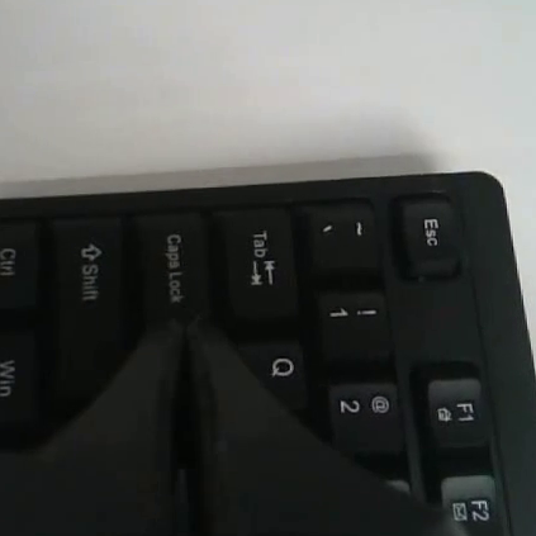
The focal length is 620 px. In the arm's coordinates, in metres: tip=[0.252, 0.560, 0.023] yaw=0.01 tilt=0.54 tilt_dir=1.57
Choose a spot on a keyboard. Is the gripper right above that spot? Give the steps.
Keyboard: at (3, 382)
Going straight down, the gripper lands at: (178, 386)
Gap right in the picture ≈ -0.038 m
Gap up in the picture ≈ 0.002 m
Picture right, in the arm's axes = (cos(yaw), sin(yaw)) = (cos(0.01), sin(0.01)) = (1.000, 0.010)
Picture up, in the arm's axes = (-sin(yaw), cos(yaw)) = (-0.010, 1.000)
Move = gap right × picture right + gap up × picture up = -0.038 × (1.000, 0.010) + 0.002 × (-0.010, 1.000) = (-0.038, 0.002) m
Goal = tip + move = (0.252, 0.560) + (-0.038, 0.002) = (0.214, 0.562) m
Distance to move = √((-0.038)² + 0.002²) = 0.038 m
Lined up (within 0.02 m)? 0.038 ≥ 0.02, so no
